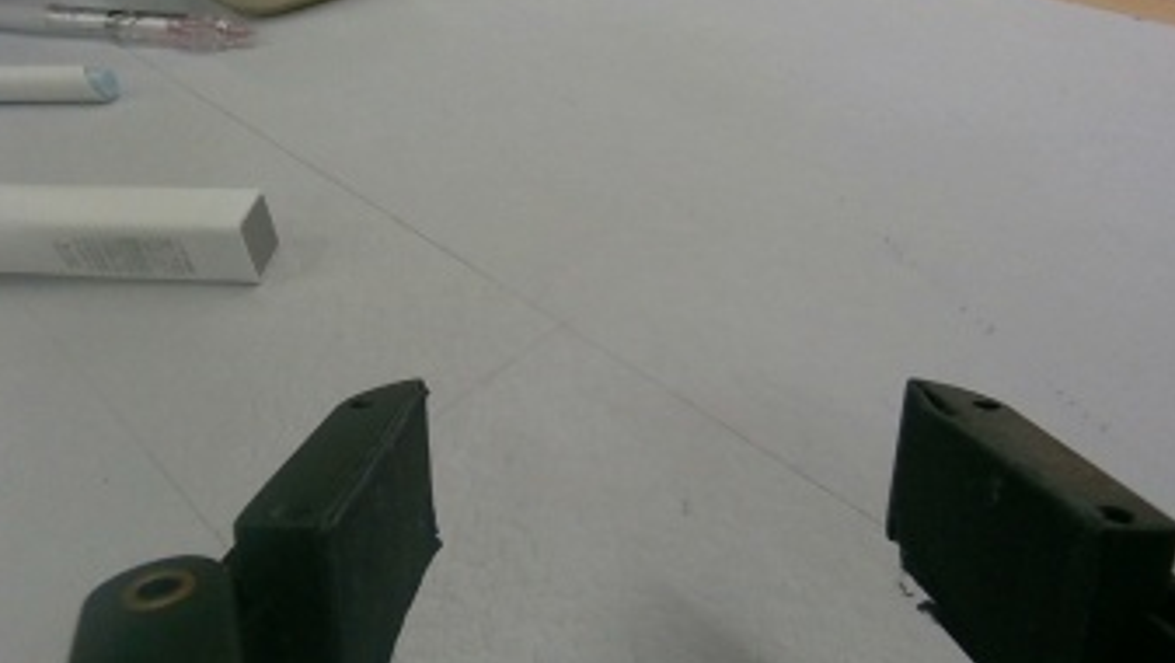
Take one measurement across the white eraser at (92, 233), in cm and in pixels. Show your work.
Physical size ≈ 2.2 cm
Opposite edges: (92, 275), (94, 191)
Size in the image = √((94 - 92)² + (275 - 191)²) = 84 px
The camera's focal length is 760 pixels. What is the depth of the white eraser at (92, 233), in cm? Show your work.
Distance = focal length × physical size / size in the image = 760 × 2.2 / 84 = 19.9 cm
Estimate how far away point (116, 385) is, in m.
0.182
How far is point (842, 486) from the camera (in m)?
0.159
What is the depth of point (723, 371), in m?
0.182
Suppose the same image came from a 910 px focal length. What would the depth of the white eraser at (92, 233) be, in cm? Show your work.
Distance = focal length × physical size / size in the image = 910 × 2.2 / 84 = 23.8 cm
